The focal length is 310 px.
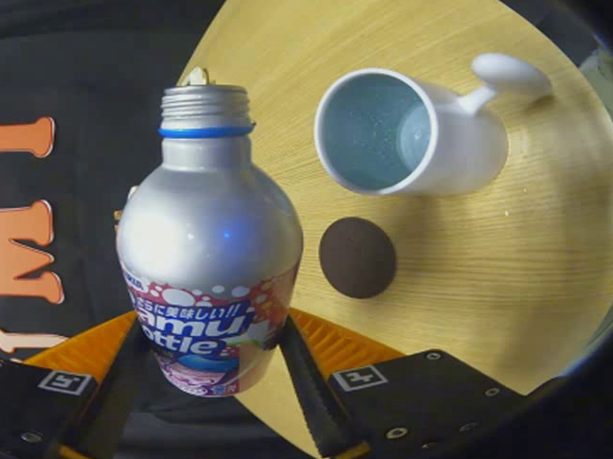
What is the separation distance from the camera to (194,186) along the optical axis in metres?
0.083

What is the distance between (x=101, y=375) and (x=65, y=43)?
2.494ft

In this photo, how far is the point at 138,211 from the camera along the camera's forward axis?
82 mm

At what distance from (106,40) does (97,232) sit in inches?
20.00

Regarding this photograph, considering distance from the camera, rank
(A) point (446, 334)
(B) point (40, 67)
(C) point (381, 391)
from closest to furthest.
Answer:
(C) point (381, 391) → (A) point (446, 334) → (B) point (40, 67)

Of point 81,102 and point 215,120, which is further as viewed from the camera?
point 81,102

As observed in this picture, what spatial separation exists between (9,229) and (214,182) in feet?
2.122

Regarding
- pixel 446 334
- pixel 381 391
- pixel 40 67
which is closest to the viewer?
pixel 381 391

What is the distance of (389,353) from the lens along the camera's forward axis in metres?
0.104

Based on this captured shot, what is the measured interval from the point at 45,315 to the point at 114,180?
0.394 meters

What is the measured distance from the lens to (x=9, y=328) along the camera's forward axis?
42.3 cm

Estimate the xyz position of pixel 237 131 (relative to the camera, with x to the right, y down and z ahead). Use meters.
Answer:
(-0.019, -0.033, 0.084)

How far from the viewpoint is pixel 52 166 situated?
45.2 centimetres

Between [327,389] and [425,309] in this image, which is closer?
[327,389]

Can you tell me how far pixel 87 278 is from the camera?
530 mm

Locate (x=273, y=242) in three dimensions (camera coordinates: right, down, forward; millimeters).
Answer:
(-10, 5, 92)

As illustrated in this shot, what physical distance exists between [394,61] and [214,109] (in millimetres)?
141

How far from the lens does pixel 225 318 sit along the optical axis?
9.3cm

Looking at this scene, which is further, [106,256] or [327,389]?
[106,256]

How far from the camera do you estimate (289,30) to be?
220 millimetres

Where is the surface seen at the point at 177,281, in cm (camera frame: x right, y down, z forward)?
(-3.5, 1.8, 8.1)

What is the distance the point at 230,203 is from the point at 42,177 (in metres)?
0.618

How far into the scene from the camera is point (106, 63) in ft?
1.546
